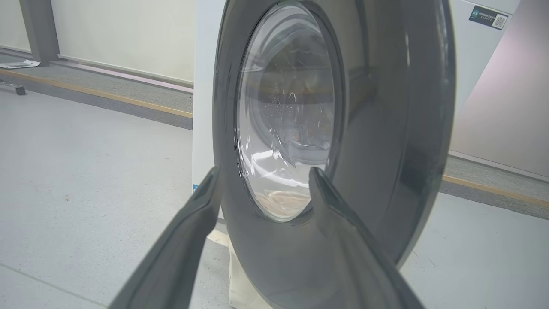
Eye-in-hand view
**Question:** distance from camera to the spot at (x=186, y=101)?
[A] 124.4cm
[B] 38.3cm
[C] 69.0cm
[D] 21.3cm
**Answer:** A

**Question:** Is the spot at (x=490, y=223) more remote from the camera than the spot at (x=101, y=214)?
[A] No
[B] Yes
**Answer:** B

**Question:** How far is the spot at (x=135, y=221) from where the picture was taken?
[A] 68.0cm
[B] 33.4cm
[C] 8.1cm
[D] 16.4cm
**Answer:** A

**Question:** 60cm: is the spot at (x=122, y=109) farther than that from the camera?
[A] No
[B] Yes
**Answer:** B

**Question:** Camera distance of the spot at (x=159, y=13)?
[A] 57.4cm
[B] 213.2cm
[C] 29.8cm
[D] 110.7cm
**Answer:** D

